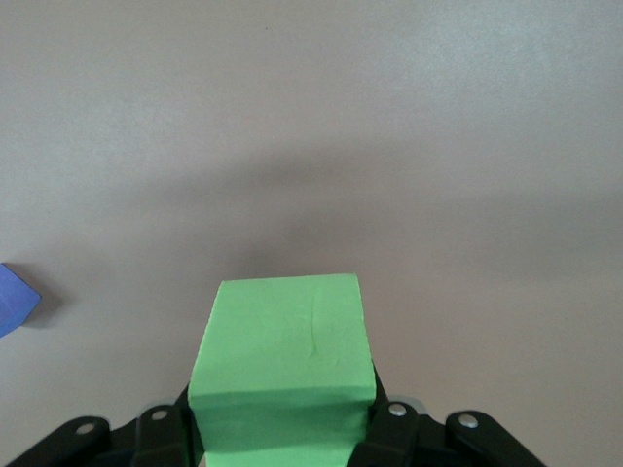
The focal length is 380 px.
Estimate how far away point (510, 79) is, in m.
0.277
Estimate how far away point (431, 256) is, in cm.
33.2
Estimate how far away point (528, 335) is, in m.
0.342
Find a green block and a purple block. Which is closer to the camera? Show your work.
Green block: pixel (282, 389), depth ~ 11.3 cm
Purple block: pixel (18, 299), depth ~ 39.7 cm
Depths: 11.3 < 39.7
Answer: green block
